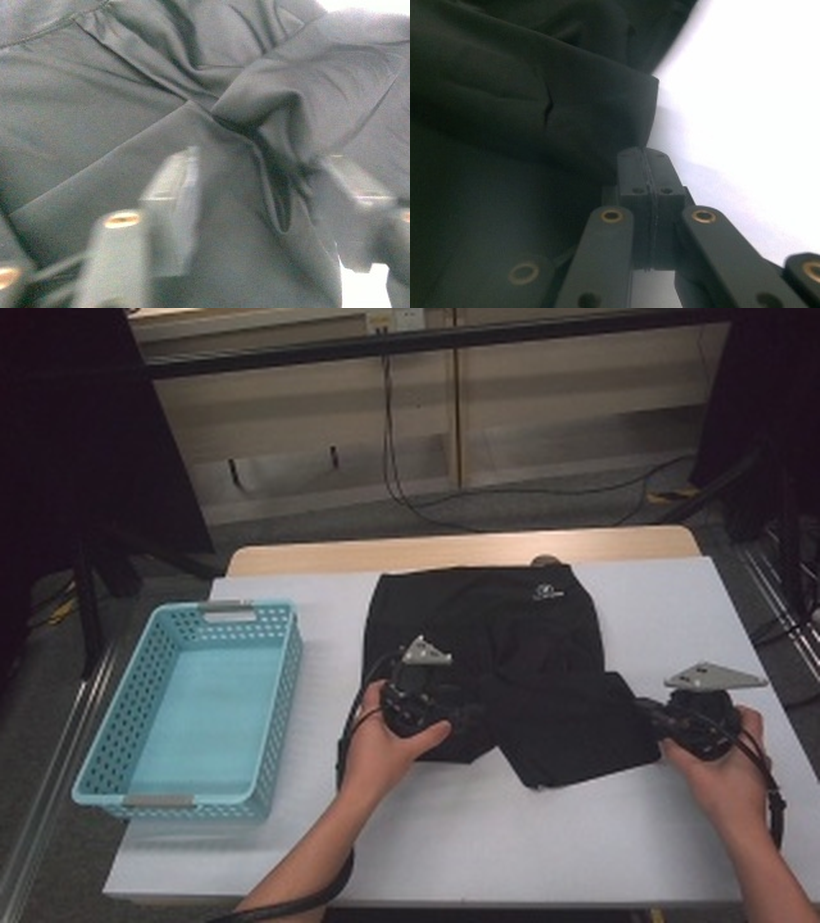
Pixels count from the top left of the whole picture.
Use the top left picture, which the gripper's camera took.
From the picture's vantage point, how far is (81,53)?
0.580 feet

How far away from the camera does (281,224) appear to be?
11.3 centimetres

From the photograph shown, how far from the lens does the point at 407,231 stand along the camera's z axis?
57 mm

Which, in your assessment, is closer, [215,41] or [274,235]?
[274,235]

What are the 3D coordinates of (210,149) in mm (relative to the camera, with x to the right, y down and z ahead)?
(3, -2, 130)

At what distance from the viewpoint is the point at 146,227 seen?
0.229 ft

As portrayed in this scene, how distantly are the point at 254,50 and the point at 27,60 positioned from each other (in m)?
0.143

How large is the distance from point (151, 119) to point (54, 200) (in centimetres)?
6.6

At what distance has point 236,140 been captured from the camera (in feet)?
0.453

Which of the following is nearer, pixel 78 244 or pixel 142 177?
pixel 78 244

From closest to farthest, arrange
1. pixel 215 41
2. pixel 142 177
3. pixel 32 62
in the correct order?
pixel 142 177
pixel 32 62
pixel 215 41

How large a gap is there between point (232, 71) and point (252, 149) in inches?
2.75

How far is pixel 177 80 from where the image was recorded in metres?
0.175

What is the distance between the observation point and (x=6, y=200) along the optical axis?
10.9 cm

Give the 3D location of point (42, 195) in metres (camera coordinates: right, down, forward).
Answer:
(-0.072, 0.019, 0.131)

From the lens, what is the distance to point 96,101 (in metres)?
0.160

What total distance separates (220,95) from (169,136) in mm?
52

